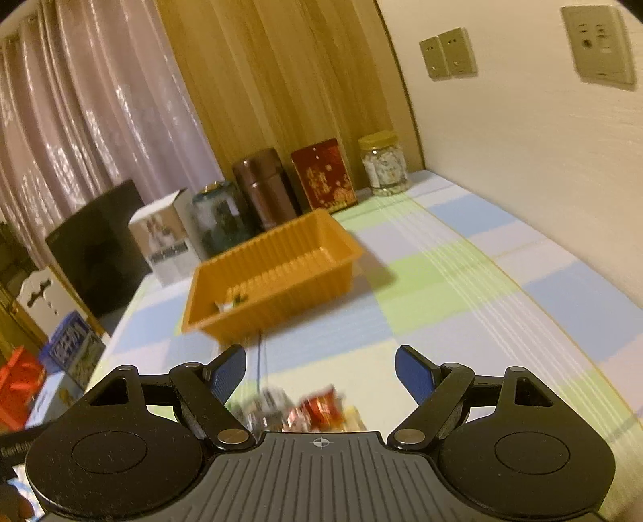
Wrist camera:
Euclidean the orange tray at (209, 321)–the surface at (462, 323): 31.9 cm.
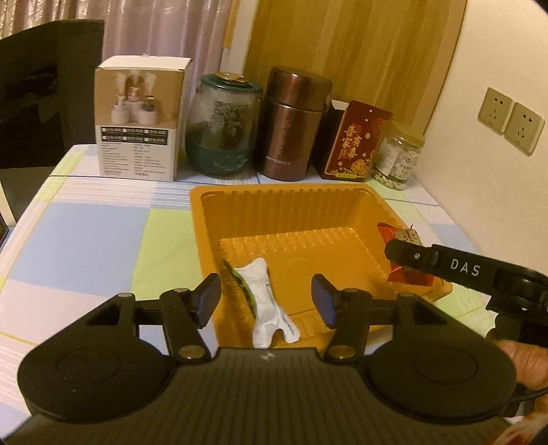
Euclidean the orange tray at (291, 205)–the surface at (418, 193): 42.5 cm.
